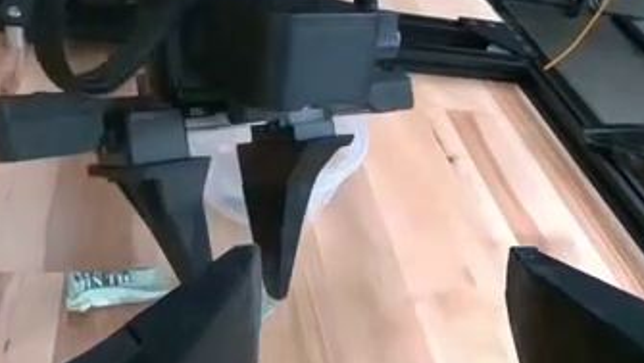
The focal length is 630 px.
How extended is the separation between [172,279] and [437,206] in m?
0.18

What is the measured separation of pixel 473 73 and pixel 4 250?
39.7 centimetres

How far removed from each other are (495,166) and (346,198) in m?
0.13

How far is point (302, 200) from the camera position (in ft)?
0.90

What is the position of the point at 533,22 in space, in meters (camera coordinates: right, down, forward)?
(1.023, -0.772, 2.960)

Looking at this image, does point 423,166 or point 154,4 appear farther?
point 423,166

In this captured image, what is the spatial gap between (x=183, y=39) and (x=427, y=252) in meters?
0.20

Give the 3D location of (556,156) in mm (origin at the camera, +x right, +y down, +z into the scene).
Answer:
(184, -20, 482)

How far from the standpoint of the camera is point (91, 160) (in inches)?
14.29

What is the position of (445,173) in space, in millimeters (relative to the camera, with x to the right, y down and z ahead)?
(86, -6, 432)

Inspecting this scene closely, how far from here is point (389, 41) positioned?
0.21 metres

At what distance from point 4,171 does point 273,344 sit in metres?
0.18

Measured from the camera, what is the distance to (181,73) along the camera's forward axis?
226 mm

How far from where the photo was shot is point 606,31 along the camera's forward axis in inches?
120.35

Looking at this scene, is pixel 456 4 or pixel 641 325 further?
pixel 456 4

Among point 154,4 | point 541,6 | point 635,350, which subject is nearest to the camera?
point 635,350

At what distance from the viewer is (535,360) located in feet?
0.30

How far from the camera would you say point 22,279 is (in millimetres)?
294

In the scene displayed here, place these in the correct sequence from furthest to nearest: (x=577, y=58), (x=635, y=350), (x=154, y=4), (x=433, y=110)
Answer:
1. (x=577, y=58)
2. (x=433, y=110)
3. (x=154, y=4)
4. (x=635, y=350)

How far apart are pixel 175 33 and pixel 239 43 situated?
3.7cm

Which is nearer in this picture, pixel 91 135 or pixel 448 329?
pixel 91 135

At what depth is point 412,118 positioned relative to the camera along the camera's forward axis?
1.563 ft

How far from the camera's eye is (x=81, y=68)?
428 mm
